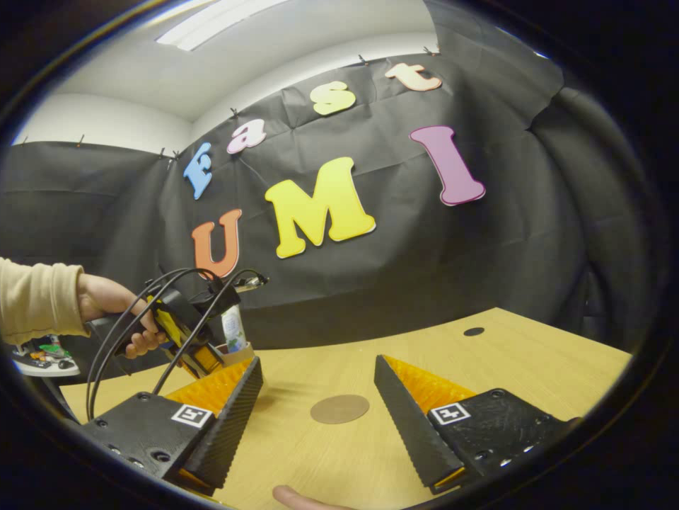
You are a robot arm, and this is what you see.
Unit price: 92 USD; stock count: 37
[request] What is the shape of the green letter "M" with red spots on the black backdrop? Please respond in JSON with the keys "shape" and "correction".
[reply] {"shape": "a capital letter M with serifs", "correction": "The letter M is plain yellow and has no red spots."}
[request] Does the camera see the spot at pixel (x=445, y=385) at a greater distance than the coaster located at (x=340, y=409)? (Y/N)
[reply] N
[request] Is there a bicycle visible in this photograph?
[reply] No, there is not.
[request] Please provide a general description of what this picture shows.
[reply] The picture is a fisheye view over a light wooden table, with two black and orange gripper jaws in the foreground, a hand holding a black device with cables on the left, and colourful letters spelling "Fast UMI" on a black backdrop.
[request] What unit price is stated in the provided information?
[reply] The stated unit price is 92 USD.
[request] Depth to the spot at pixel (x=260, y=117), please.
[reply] approx. 0.928 meters
